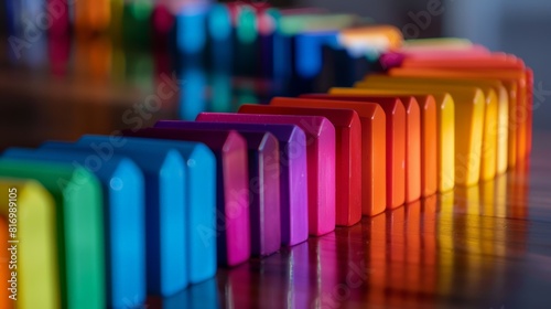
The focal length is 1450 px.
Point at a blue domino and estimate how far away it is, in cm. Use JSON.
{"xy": [155, 205], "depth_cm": 39.6}
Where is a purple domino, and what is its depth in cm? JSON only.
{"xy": [285, 168], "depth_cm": 44.1}
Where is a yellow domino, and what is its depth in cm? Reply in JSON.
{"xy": [463, 121], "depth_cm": 54.7}
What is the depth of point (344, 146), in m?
0.471
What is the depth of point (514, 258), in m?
0.432
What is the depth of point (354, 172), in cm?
47.4
